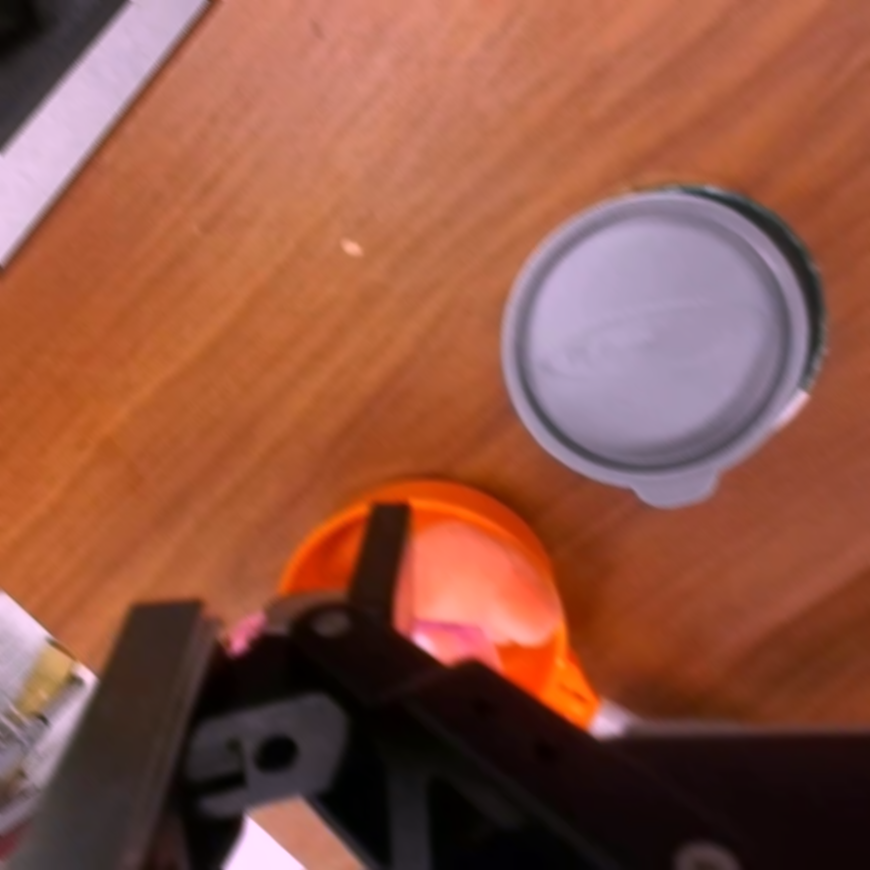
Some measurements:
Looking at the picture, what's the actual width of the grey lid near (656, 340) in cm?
7.1

